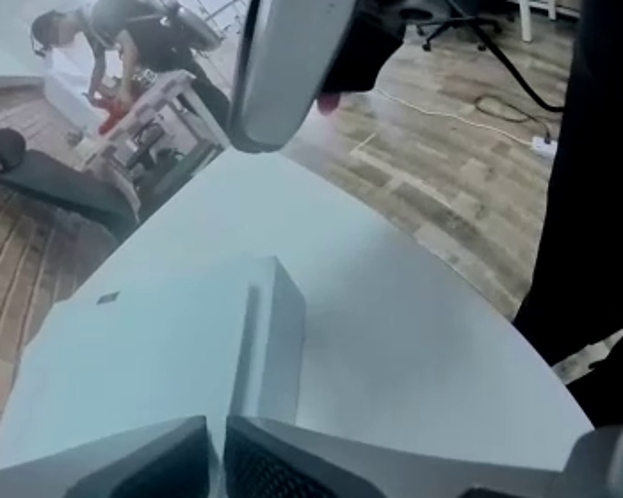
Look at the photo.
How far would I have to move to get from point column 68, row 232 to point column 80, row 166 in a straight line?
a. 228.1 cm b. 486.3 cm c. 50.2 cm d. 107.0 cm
c. 50.2 cm
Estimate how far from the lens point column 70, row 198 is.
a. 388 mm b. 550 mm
b. 550 mm
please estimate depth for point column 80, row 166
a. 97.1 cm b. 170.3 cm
a. 97.1 cm
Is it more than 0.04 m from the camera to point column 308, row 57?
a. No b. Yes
b. Yes
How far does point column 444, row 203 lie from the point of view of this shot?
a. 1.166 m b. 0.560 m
a. 1.166 m
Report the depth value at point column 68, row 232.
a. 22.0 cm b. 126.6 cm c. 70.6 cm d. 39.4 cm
c. 70.6 cm
